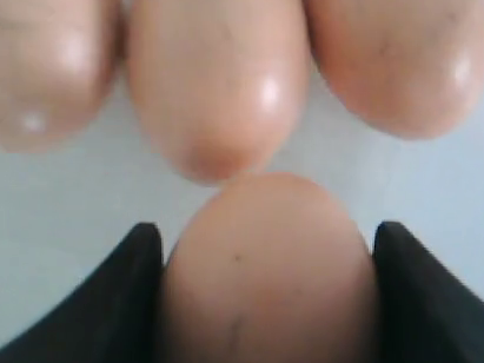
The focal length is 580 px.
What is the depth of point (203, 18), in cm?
11.3
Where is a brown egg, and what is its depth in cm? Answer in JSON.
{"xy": [269, 314], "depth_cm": 8.5}
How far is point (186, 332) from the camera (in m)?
0.088
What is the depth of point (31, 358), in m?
0.072
